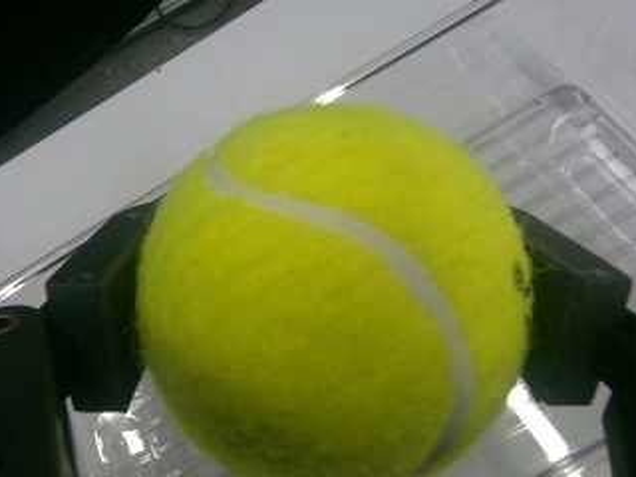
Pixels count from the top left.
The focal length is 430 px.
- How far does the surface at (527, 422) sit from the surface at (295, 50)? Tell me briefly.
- It's about 19.1 centimeters.
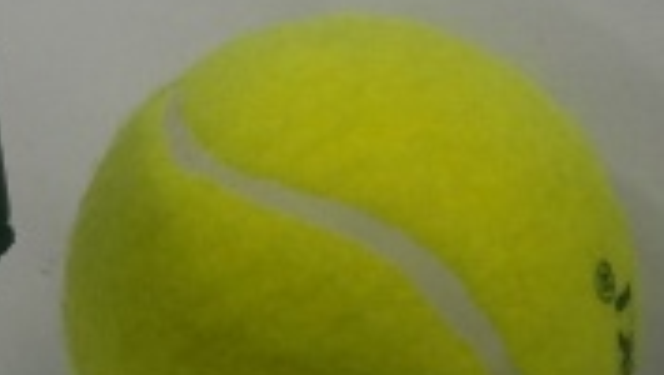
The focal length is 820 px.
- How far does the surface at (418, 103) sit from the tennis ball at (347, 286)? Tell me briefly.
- It's about 1.9 centimeters.
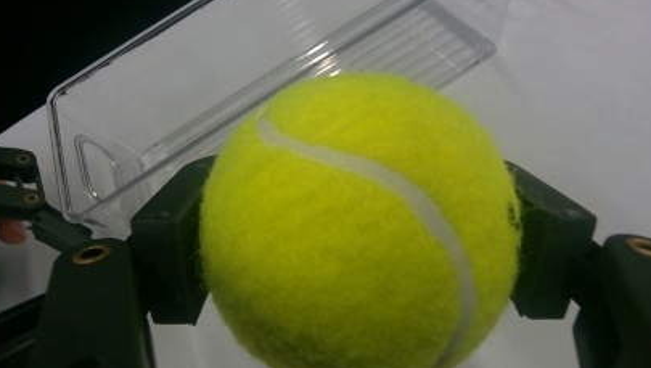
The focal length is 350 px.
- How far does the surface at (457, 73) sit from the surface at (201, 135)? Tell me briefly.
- It's about 16.5 centimeters.
